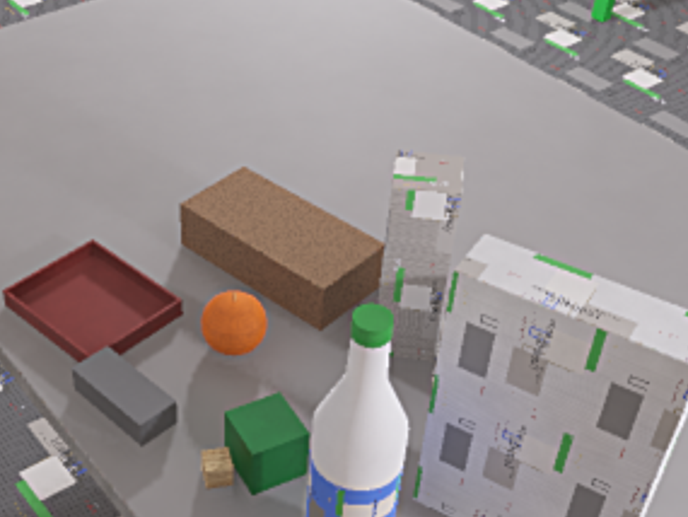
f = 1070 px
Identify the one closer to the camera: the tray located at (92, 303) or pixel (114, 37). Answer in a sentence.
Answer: The tray located at (92, 303) is the nearer one.
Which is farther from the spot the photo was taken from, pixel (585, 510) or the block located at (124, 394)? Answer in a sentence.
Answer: The farther one is the block located at (124, 394).
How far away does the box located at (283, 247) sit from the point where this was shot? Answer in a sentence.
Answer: I'd say 122 cm.
